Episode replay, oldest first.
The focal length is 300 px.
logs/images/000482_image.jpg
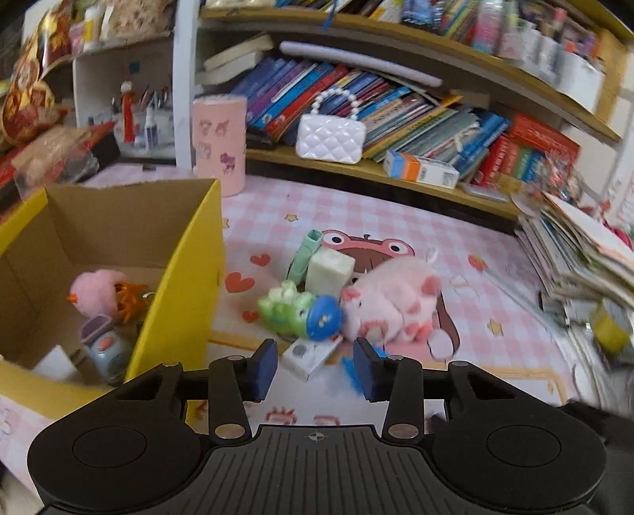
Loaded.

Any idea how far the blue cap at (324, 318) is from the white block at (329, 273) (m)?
0.067
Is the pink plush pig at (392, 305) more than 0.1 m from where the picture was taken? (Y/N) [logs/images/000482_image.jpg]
Y.
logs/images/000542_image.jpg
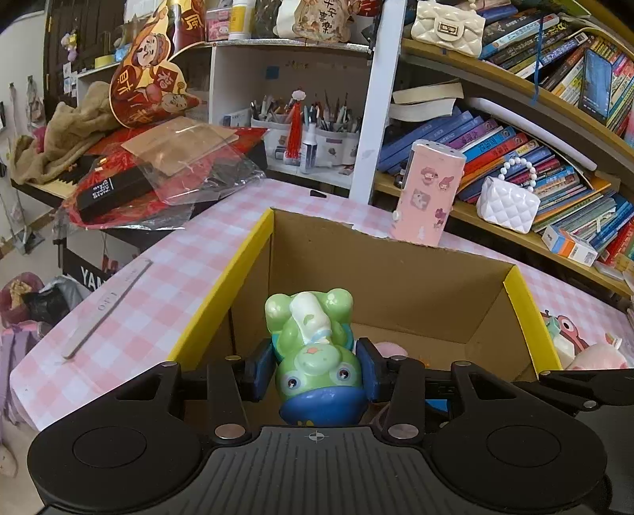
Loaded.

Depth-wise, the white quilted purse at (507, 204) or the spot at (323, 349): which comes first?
spot at (323, 349)
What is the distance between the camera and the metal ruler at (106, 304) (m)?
0.284
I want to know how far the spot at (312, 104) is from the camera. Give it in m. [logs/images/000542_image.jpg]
0.702
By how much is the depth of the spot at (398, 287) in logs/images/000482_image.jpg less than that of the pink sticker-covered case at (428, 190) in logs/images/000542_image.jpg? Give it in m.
0.132
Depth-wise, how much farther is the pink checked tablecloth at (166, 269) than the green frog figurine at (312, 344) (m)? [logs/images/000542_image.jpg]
0.220
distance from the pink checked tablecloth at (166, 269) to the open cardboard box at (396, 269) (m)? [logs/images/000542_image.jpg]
0.281
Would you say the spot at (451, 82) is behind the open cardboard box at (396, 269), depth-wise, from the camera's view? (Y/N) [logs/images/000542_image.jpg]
Y.
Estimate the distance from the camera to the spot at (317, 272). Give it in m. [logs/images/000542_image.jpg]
0.284
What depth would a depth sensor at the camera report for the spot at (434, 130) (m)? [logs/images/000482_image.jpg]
0.521
